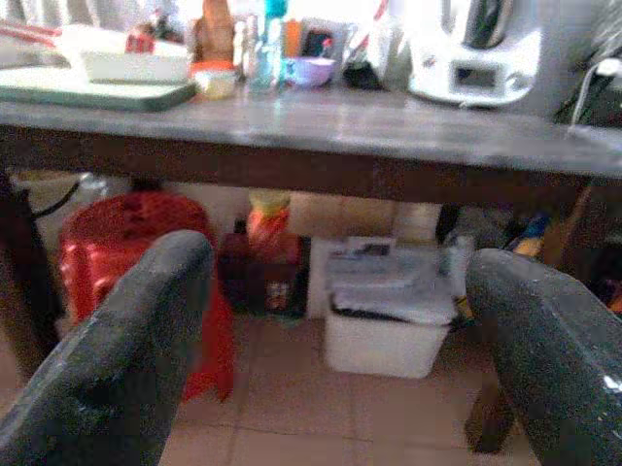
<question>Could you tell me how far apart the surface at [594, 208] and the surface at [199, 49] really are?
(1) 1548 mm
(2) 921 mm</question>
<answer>(2) 921 mm</answer>
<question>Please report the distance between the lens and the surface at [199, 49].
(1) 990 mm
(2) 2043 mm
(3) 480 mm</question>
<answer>(1) 990 mm</answer>
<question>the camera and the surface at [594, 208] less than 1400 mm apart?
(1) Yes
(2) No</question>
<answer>(1) Yes</answer>
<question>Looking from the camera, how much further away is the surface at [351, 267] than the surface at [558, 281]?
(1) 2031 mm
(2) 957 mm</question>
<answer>(2) 957 mm</answer>
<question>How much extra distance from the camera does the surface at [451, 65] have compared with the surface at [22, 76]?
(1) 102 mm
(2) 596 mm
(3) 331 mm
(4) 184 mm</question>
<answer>(4) 184 mm</answer>
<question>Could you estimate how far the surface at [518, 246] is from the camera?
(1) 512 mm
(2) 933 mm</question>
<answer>(2) 933 mm</answer>
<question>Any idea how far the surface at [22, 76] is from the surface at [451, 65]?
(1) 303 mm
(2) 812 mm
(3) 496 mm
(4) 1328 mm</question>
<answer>(2) 812 mm</answer>
